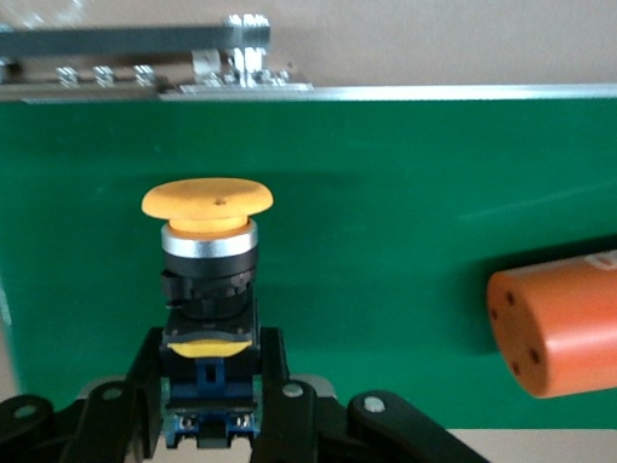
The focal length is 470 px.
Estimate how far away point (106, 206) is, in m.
0.180
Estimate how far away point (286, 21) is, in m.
0.224
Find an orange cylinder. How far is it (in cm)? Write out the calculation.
Pixel: (560, 312)
Endpoints: (555, 262), (575, 391)
Apparent span = √((575 − 555)² + (391 − 262)²) = 131 px
Real span ≈ 4.4 cm
Distance = focal length × real span ÷ apparent span = 470 × 4.4 ÷ 131 = 15.8 cm
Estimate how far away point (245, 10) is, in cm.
22.3
